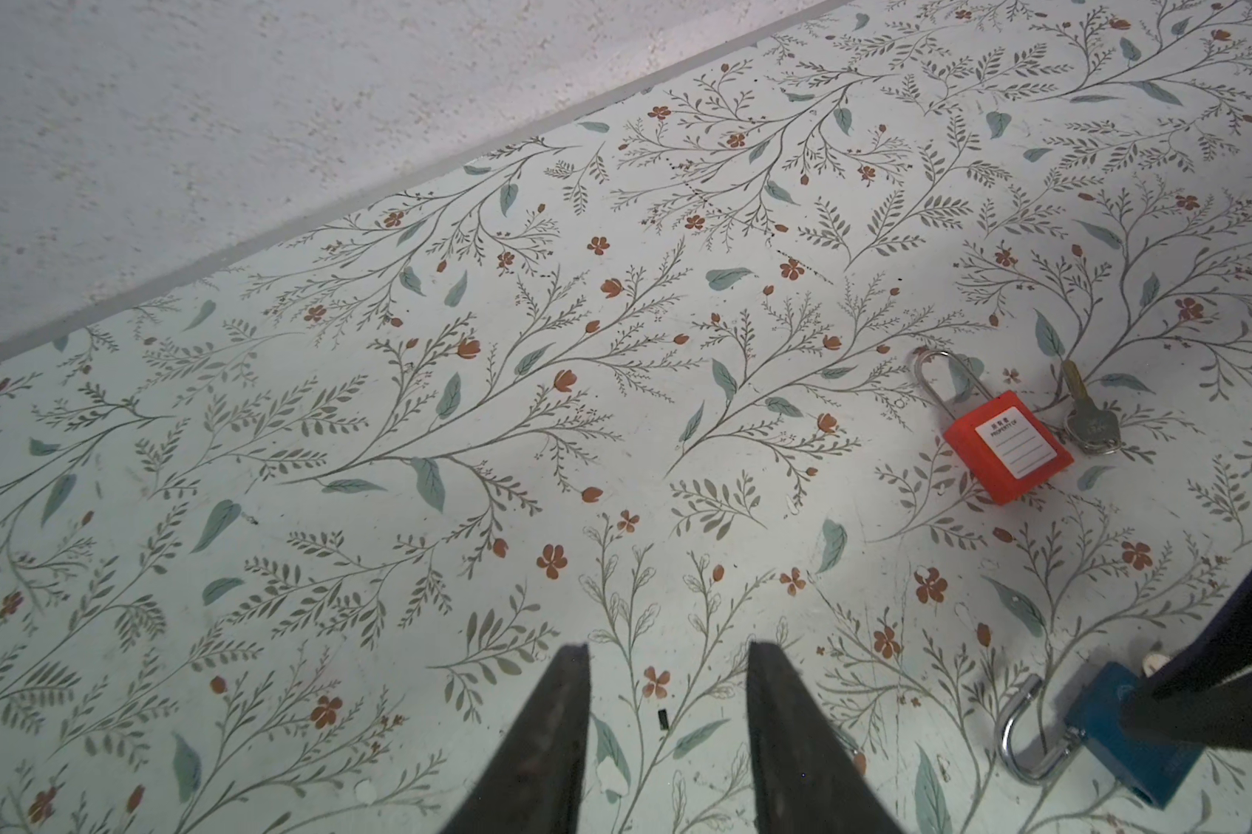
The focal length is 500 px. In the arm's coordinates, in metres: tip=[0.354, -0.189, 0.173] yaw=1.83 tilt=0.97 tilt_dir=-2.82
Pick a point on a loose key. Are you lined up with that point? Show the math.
Loose key: at (1087, 422)
Spot straight below the gripper: (695, 674)
Offset right in the picture ≈ 0.225 m
Offset up in the picture ≈ 0.113 m
Picture right, in the arm's axes = (cos(yaw), sin(yaw)) = (cos(1.83), sin(1.83)) = (-0.256, 0.967)
Picture up, in the arm's axes = (-sin(yaw), cos(yaw)) = (-0.967, -0.256)
Move = offset right × picture right + offset up × picture up = 0.225 × (-0.256, 0.967) + 0.113 × (-0.967, -0.256) = (-0.167, 0.189) m
Goal = tip + move = (0.354, -0.189) + (-0.167, 0.189) = (0.187, 0.000) m
Distance to move = √((-0.167)² + 0.189²) = 0.252 m
Lined up (within 0.02 m)? 0.252 ≥ 0.02, so no
